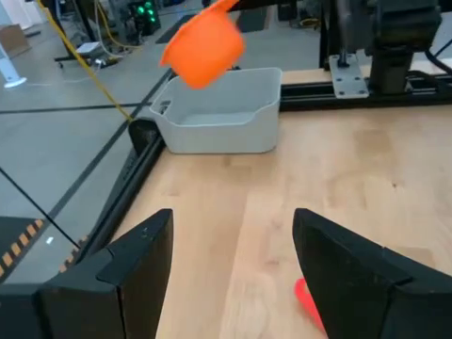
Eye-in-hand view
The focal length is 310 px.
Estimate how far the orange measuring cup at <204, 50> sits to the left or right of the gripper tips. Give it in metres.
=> 0.010 left
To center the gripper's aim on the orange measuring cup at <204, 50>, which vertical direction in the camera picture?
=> up
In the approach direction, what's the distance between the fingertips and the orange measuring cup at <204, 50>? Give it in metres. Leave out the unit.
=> 0.230
